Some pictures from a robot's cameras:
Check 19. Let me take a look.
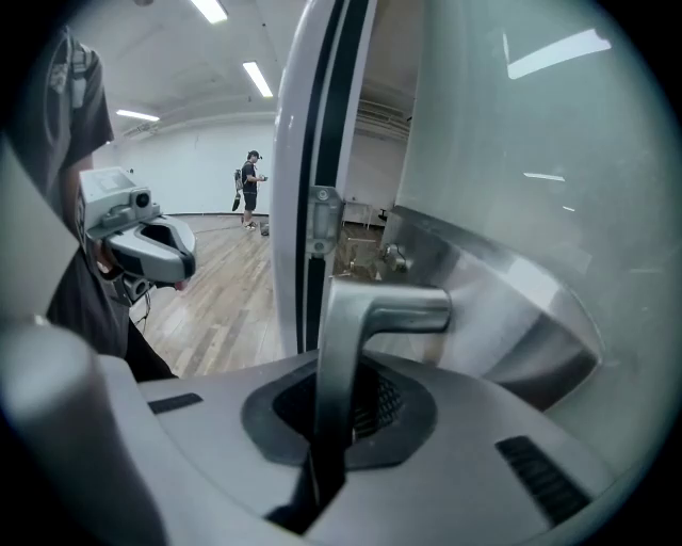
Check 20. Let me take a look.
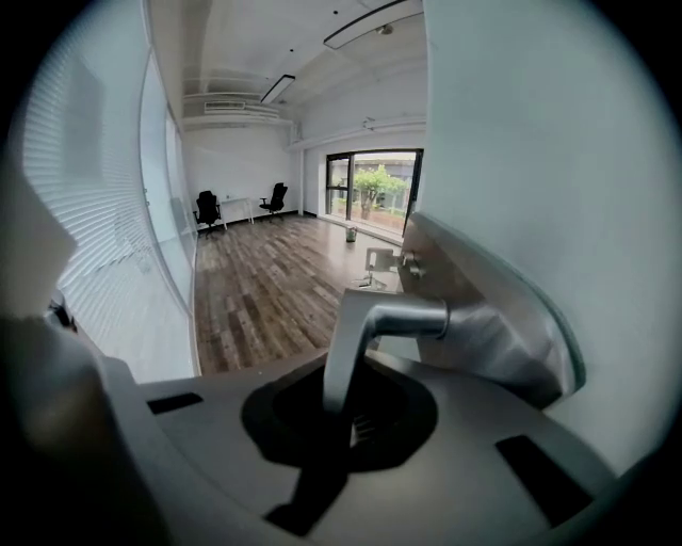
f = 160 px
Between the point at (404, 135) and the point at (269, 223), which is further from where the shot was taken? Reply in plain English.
Of the pair the point at (269, 223) and the point at (404, 135), the one farther out is the point at (269, 223).
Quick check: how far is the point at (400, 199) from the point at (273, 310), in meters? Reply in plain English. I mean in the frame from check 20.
The point at (400, 199) and the point at (273, 310) are 3.10 m apart.
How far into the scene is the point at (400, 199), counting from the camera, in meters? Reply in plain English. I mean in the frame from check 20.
Seen from the camera, the point at (400, 199) lies at a depth of 3.09 m.
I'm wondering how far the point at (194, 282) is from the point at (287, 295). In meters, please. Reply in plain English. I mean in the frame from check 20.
The vector from the point at (287, 295) to the point at (194, 282) has a length of 1.43 m.
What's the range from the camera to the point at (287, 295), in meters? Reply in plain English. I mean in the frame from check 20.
The distance from the camera to the point at (287, 295) comes out to 1.66 m.
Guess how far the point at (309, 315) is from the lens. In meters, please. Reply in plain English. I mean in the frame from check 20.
From the lens, the point at (309, 315) is about 1.44 m away.
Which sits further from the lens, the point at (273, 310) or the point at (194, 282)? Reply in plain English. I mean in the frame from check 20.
As for the point at (194, 282) and the point at (273, 310), the farther away is the point at (194, 282).
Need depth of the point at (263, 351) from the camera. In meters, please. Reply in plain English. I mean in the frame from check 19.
In camera coordinates, the point at (263, 351) has a depth of 1.10 m.
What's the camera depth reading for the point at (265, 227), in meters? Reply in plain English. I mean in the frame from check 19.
Measured from the camera, the point at (265, 227) is 3.46 m away.
